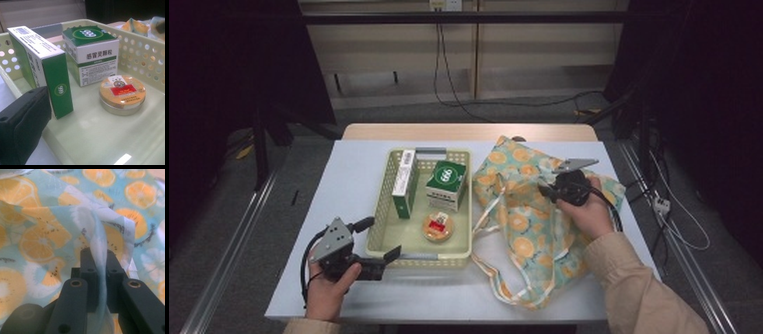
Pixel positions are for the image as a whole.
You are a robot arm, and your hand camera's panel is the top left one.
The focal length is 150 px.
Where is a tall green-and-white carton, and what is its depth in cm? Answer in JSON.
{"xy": [42, 69], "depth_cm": 16.1}
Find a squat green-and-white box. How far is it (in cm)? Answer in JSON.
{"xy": [93, 54], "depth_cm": 24.0}
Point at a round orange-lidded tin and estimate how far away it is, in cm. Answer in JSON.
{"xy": [122, 94], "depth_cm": 21.7}
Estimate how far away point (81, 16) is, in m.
1.717
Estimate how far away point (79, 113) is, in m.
0.216
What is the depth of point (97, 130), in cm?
19.4
